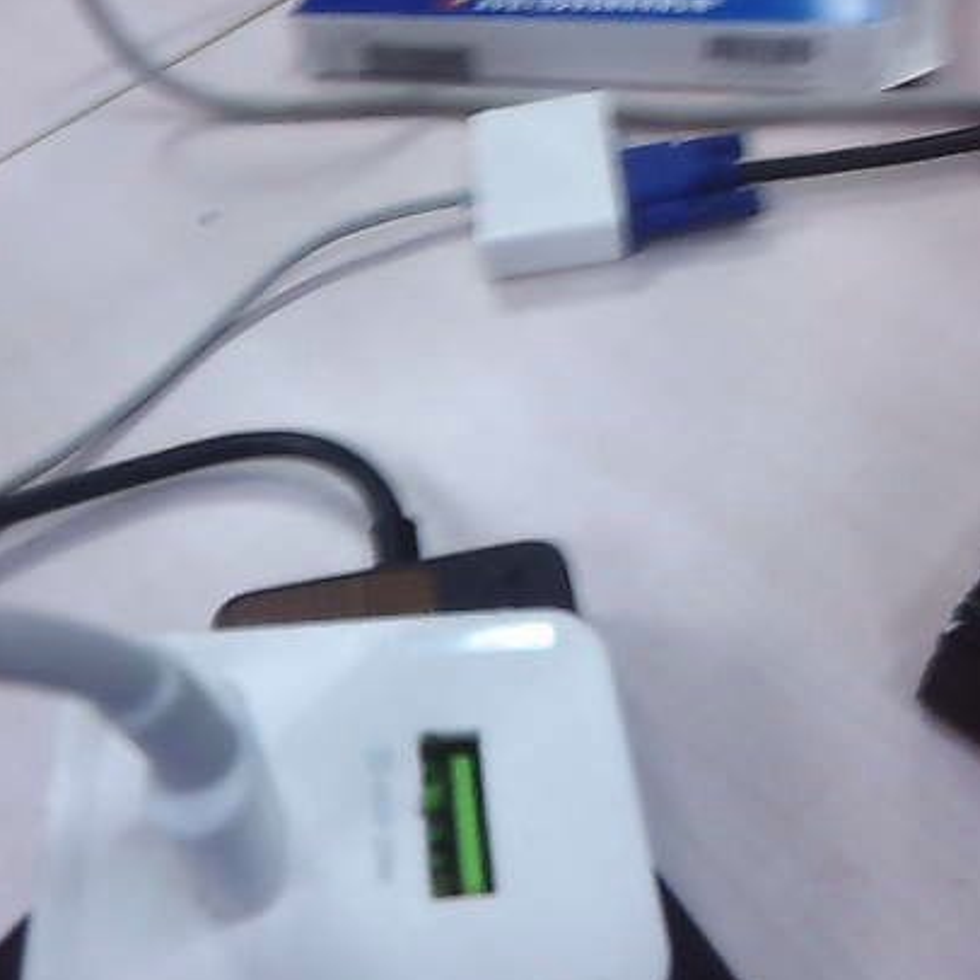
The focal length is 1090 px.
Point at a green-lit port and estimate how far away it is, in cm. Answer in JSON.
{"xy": [447, 754], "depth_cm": 8.2}
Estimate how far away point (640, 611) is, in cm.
23.1
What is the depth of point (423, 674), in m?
0.086
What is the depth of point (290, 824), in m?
0.079
